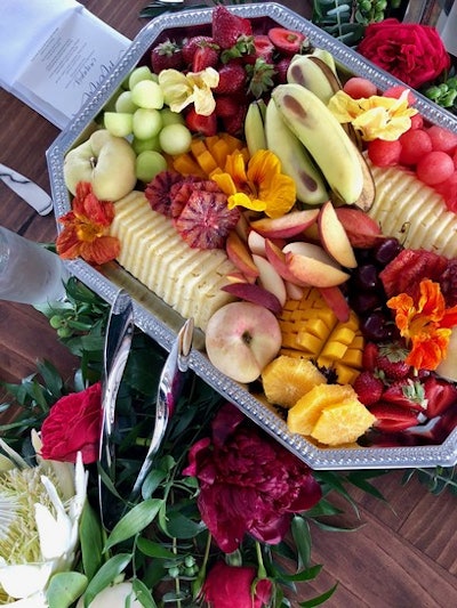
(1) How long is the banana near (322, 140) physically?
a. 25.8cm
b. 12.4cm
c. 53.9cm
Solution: b
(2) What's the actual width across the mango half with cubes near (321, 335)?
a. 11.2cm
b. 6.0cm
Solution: b
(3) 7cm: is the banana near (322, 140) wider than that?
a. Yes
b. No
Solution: b
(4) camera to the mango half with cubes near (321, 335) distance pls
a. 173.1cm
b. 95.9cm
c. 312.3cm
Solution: b
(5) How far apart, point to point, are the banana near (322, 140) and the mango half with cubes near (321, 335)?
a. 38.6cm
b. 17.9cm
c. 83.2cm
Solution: b
